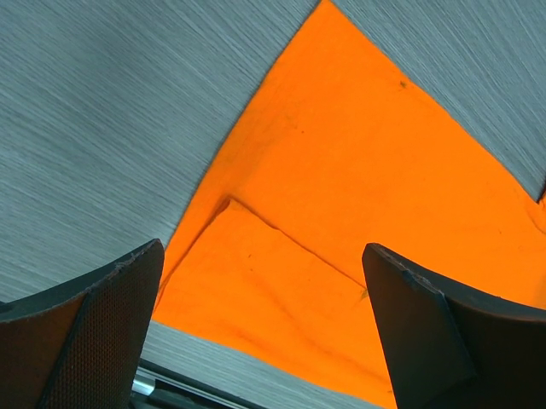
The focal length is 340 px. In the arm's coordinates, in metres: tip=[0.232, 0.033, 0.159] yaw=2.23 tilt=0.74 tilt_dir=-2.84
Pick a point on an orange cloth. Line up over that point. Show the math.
Orange cloth: pixel (342, 158)
Going straight down, the gripper lands at: (215, 196)
Error right in the image ≈ 0.119 m
Error up in the image ≈ 0.030 m
Image right, in the arm's axes = (cos(yaw), sin(yaw)) = (cos(2.23), sin(2.23)) = (-0.612, 0.790)
Image up, in the arm's axes = (-sin(yaw), cos(yaw)) = (-0.790, -0.612)
Move = error right × image right + error up × image up = 0.119 × (-0.612, 0.790) + 0.030 × (-0.790, -0.612) = (-0.097, 0.076) m
Goal = tip + move = (0.232, 0.033) + (-0.097, 0.076) = (0.135, 0.109) m
Length of the move = √((-0.097)² + 0.076²) = 0.123 m
Lined up before the move (within 0.02 m)? 0.123 ≥ 0.02, so no
